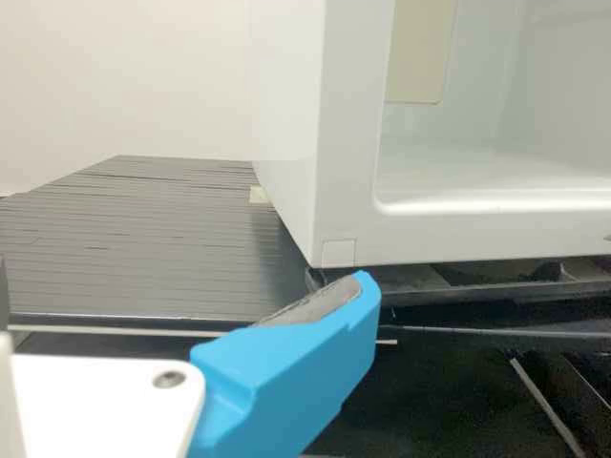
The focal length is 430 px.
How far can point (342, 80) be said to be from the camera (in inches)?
7.90

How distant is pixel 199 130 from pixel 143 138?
11.5 centimetres

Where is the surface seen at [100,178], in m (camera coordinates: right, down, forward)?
(-0.265, -0.064, 0.560)

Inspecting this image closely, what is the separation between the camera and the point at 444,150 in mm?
456

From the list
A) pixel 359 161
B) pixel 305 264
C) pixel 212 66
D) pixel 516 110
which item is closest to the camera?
pixel 359 161

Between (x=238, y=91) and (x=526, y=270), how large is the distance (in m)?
0.706

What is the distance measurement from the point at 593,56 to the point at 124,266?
42.8cm

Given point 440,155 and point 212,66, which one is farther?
point 212,66

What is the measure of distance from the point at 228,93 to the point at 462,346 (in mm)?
726

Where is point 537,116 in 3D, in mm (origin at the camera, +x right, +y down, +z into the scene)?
(239, -115, 447)

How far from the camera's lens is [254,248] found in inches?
14.08

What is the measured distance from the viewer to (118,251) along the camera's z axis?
1.119 feet

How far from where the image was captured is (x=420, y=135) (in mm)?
506

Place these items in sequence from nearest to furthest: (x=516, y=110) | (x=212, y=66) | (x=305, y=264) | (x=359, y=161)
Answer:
(x=359, y=161), (x=305, y=264), (x=516, y=110), (x=212, y=66)

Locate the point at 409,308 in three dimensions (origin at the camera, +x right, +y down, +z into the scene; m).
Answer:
(0.065, 0.051, 0.271)

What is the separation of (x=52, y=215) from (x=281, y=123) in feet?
0.863

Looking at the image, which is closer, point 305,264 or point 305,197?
point 305,197

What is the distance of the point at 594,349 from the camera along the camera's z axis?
255mm

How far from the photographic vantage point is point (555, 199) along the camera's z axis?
25.5cm

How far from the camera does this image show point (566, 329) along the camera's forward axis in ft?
0.849

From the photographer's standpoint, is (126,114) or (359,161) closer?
(359,161)

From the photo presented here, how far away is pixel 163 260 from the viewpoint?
329mm

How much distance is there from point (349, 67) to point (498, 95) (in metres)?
0.365
